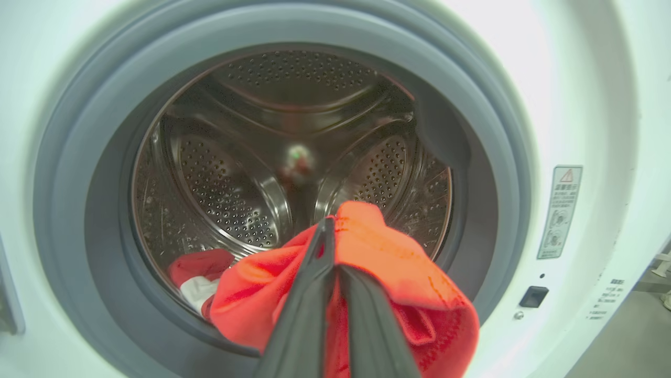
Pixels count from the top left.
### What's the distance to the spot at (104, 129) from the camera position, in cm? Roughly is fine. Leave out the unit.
13

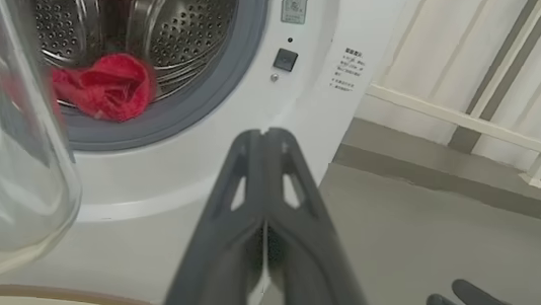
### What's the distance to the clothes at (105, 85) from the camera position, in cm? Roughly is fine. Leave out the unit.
54

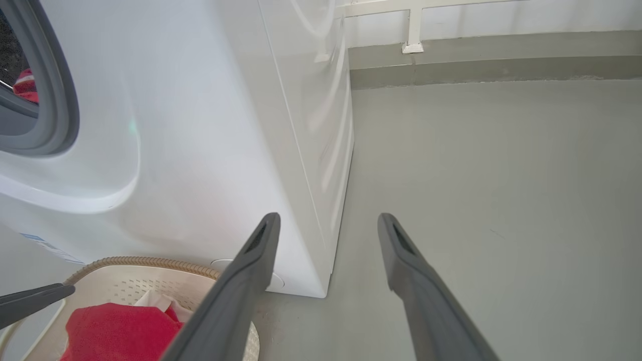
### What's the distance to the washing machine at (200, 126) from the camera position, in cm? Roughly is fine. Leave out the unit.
17

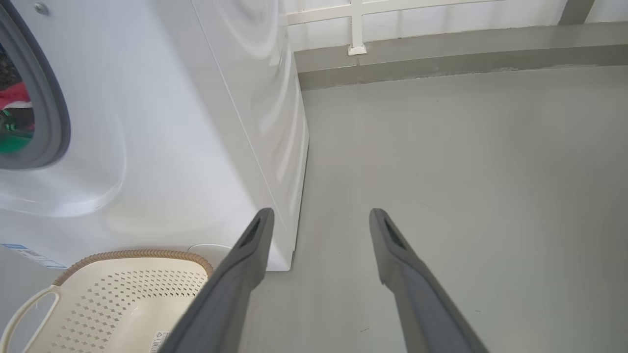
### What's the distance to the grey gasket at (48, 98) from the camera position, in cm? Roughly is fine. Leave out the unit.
21

